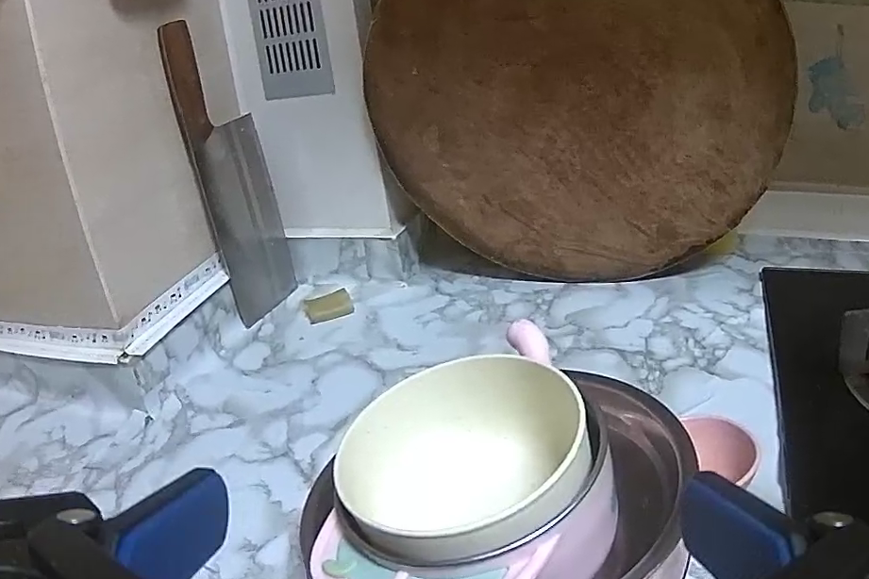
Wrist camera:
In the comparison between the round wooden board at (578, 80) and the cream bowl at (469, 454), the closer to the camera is the cream bowl.
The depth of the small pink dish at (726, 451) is thirty-six centimetres.
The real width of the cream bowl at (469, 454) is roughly eleven centimetres.
